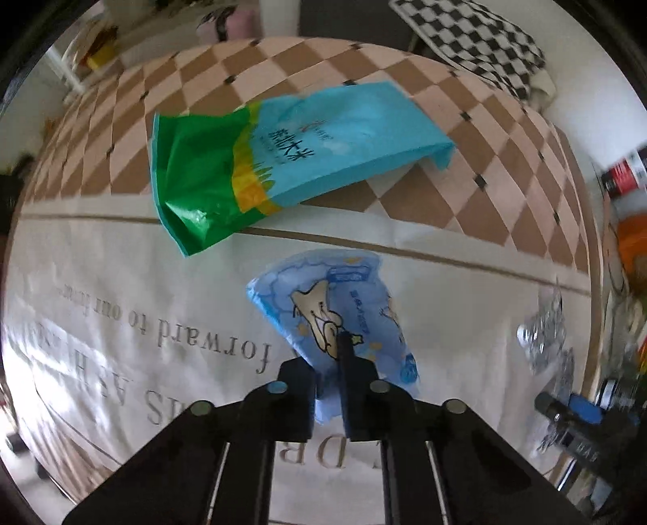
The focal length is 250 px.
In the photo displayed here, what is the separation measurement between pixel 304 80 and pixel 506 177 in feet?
0.711

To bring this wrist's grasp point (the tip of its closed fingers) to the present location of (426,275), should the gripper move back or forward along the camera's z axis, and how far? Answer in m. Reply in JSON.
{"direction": "forward", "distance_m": 0.027}

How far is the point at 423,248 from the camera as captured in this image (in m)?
0.160

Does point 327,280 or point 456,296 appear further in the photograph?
point 456,296

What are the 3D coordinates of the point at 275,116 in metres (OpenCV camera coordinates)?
(-0.033, -0.109, 0.140)

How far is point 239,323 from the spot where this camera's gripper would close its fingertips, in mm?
56

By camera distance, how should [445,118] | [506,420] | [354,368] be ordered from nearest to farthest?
[354,368] < [506,420] < [445,118]

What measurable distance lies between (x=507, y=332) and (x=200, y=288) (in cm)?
23.1

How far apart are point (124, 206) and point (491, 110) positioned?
40.5cm

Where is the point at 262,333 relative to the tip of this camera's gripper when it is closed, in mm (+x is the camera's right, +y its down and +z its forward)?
(-38, 1, 17)

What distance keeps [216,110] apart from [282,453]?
0.942ft

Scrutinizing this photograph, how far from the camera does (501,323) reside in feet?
0.506

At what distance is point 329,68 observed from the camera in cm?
18.9

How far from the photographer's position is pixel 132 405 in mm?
132

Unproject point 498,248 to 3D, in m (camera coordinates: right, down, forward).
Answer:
(0.142, -0.022, 0.164)

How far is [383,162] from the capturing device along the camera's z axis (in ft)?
0.451

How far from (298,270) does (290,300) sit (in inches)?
0.59

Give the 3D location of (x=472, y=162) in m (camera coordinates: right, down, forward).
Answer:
(0.133, -0.102, 0.176)

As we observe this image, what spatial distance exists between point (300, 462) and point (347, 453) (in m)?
0.033

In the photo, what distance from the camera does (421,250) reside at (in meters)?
0.160

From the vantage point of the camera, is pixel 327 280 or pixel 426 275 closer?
pixel 327 280

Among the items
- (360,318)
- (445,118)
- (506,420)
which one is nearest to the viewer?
(360,318)

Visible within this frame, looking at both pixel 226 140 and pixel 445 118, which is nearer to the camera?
pixel 226 140

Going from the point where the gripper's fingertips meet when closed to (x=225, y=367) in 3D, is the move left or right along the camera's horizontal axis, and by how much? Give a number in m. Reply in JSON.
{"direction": "left", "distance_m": 0.064}

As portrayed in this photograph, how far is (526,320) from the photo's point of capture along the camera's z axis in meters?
0.155

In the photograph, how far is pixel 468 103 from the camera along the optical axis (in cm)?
19.1

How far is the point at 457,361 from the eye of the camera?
0.488 feet
